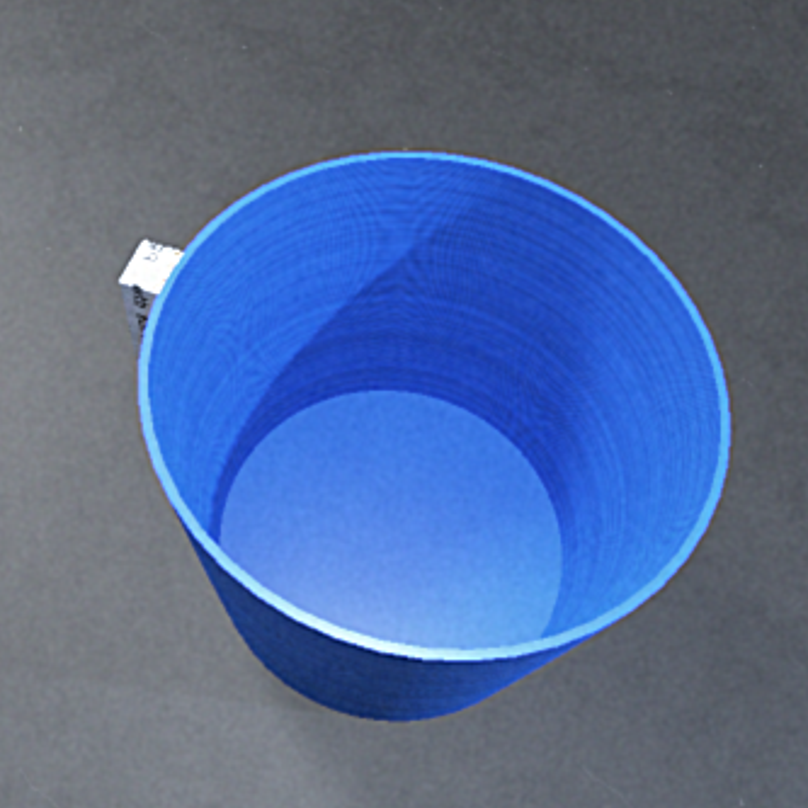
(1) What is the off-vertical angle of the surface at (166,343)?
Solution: 6°
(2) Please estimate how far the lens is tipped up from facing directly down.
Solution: 31°
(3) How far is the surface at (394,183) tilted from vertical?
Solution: 5°
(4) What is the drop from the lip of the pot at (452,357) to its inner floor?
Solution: 0.133 metres
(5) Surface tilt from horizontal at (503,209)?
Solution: 84°
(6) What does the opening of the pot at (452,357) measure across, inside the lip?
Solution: 0.174 metres
